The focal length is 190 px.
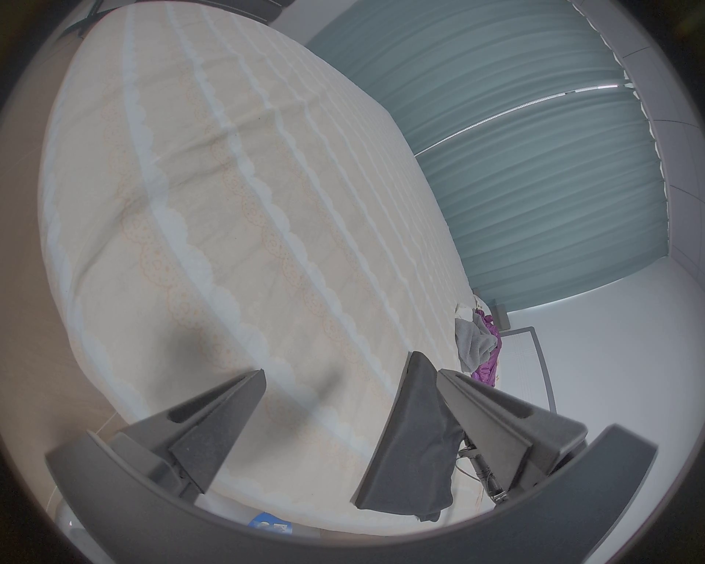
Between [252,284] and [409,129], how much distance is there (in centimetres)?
172.4

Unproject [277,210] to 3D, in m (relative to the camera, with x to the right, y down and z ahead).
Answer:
(-0.063, -0.061, 0.148)

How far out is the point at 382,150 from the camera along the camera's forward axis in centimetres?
46.2

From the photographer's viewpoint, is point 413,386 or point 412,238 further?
point 412,238

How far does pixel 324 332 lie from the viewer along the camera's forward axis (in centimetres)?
15.4

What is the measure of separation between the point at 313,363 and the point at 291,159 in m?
0.198

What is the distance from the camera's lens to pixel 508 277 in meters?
1.450

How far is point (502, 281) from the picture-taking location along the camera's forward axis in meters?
1.496

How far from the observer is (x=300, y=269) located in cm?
15.2

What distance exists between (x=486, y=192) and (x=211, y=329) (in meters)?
1.760

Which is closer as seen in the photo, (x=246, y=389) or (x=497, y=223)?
(x=246, y=389)

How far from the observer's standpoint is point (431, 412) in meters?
0.235

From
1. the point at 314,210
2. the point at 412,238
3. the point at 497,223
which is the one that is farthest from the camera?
the point at 497,223

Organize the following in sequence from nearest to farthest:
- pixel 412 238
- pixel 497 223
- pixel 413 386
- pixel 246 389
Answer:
pixel 246 389, pixel 413 386, pixel 412 238, pixel 497 223

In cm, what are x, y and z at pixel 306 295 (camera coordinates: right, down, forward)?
(-3.7, 1.0, 15.0)

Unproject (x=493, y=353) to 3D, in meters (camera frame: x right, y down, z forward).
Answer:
(0.544, 0.274, 0.604)

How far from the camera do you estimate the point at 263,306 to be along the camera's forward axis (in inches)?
4.70

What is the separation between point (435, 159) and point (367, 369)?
1648mm

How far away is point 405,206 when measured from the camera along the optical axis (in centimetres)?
44.5

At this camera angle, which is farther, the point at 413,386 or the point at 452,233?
the point at 452,233

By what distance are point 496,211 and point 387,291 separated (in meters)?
1.602

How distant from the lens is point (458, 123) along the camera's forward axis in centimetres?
104.8

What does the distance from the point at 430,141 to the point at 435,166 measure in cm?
20.8
